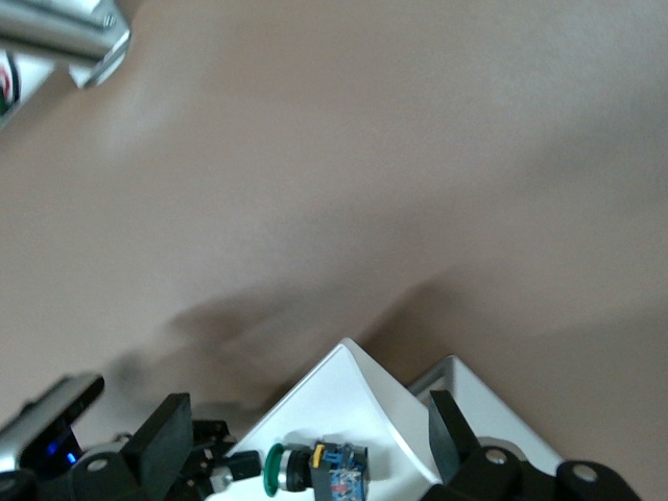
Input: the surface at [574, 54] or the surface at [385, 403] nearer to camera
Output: The surface at [385, 403]
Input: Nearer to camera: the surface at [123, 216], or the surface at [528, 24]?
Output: The surface at [528, 24]
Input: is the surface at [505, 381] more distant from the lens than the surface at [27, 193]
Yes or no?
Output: No
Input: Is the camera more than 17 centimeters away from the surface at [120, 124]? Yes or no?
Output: Yes
